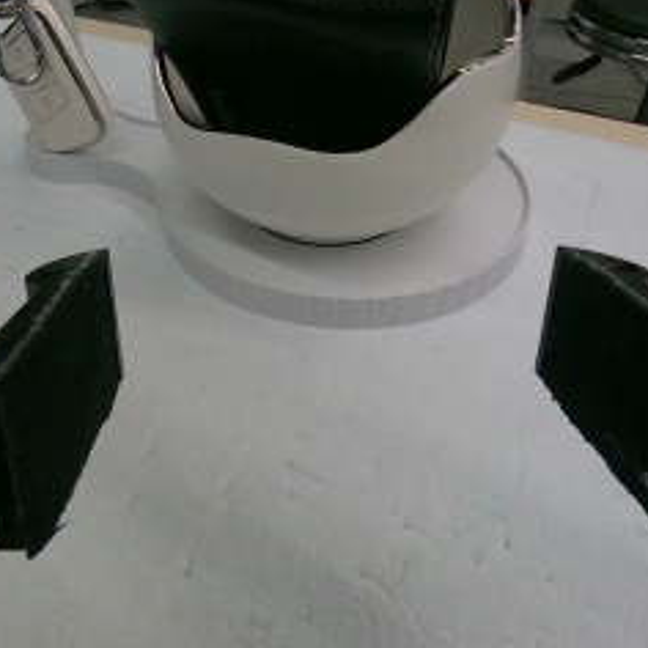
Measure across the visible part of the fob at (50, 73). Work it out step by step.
True size ≈ 3.7 cm
Edge pixels: (12, 93), (84, 57)
Apparent size = √((84 - 12)² + (93 - 57)²) = 80 px
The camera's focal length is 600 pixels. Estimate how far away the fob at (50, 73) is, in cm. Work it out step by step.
Depth = focal length × true size / apparent size = 600 × 3.7 / 80 = 27.8 cm
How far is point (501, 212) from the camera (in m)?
0.255
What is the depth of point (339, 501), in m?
0.173
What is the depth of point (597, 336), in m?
0.098
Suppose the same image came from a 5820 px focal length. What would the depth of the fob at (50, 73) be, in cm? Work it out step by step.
Depth = focal length × true size / apparent size = 5820 × 3.7 / 80 = 269.2 cm
